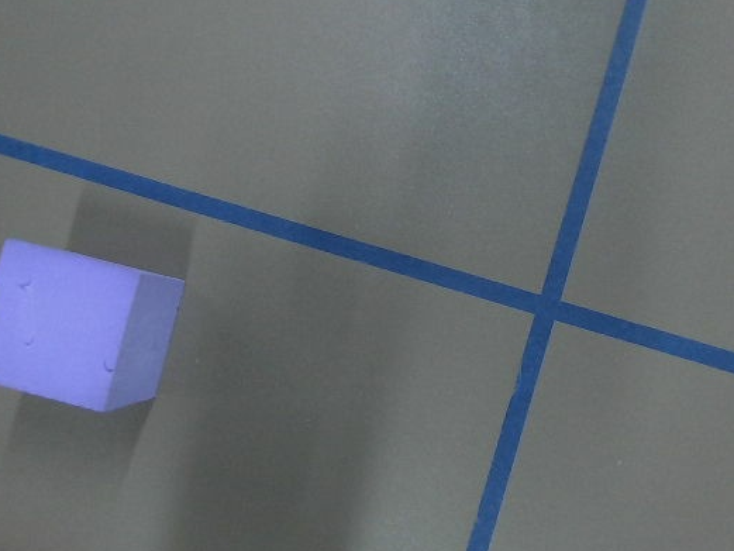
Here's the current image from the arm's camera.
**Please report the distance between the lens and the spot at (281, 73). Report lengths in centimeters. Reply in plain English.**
From the lens, the spot at (281, 73) is about 33.6 cm away.

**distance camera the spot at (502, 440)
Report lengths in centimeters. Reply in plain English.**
The spot at (502, 440) is at a depth of 32.1 cm.

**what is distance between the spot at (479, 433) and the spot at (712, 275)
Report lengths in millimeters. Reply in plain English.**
As the crow flies, the spot at (479, 433) to the spot at (712, 275) is 139 mm.

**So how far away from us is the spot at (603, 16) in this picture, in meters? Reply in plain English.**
From the lens, the spot at (603, 16) is about 0.333 m away.

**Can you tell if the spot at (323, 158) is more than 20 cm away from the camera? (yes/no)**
Yes.

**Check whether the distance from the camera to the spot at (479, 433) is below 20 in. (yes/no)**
Yes.

